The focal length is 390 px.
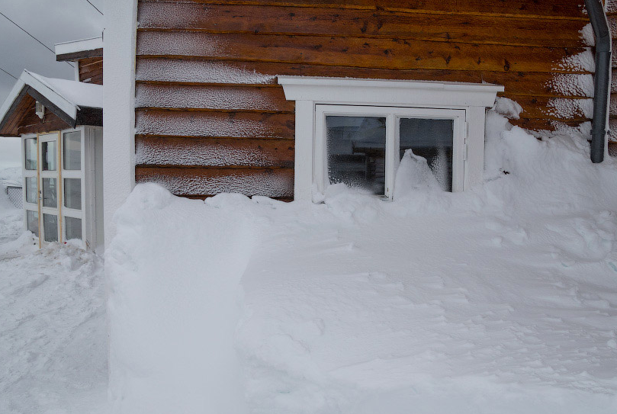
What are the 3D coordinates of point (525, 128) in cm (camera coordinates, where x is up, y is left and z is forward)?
(63, -175, 315)

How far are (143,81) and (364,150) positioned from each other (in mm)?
1711

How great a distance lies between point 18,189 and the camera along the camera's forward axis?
473 inches

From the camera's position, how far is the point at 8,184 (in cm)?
1215

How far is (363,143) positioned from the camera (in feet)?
9.83

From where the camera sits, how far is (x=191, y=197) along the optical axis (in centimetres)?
289

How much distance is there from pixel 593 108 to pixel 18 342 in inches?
216

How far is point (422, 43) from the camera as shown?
120 inches

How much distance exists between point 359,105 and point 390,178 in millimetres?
605

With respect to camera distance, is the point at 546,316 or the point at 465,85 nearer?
the point at 546,316

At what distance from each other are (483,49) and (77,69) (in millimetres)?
8170

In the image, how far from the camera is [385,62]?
3000mm

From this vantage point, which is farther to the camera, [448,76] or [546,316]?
[448,76]

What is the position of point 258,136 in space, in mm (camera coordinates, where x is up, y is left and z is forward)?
(523, 368, 2926)

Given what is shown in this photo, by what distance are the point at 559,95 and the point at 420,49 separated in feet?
4.00

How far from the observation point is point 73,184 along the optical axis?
20.0 feet

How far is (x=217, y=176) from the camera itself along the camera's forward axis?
291 cm

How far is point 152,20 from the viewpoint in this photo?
289cm

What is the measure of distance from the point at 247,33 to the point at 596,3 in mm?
2599

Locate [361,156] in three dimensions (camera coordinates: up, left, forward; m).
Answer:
(0.39, -0.40, 2.99)

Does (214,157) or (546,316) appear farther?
(214,157)
